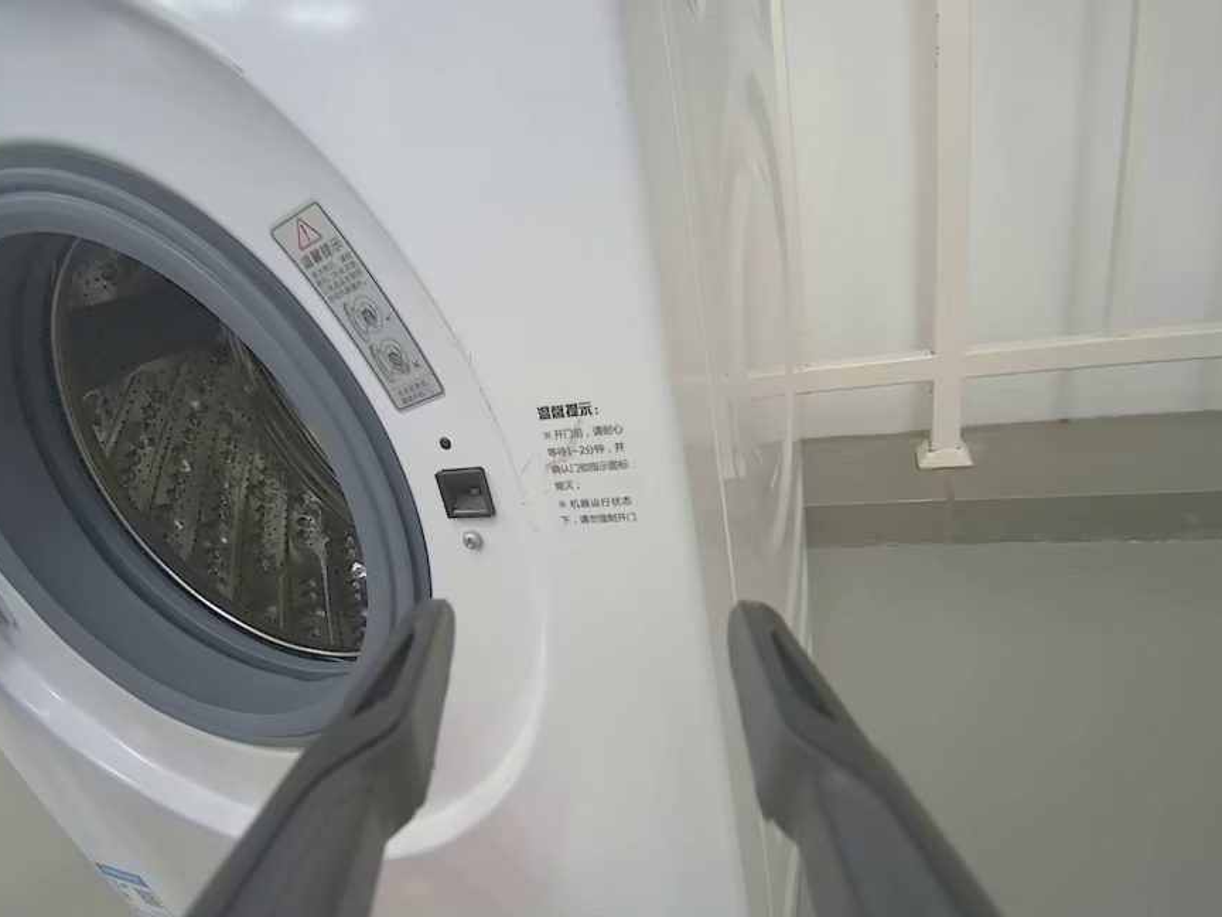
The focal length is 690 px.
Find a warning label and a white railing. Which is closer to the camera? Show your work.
Warning label: pixel (309, 238), depth: about 25.8 cm
White railing: pixel (1044, 355), depth: about 90.7 cm
Comparison: 25.8 < 90.7
Closer: warning label
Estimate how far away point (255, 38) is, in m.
0.21
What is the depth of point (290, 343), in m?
0.28
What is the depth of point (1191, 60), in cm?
72.9
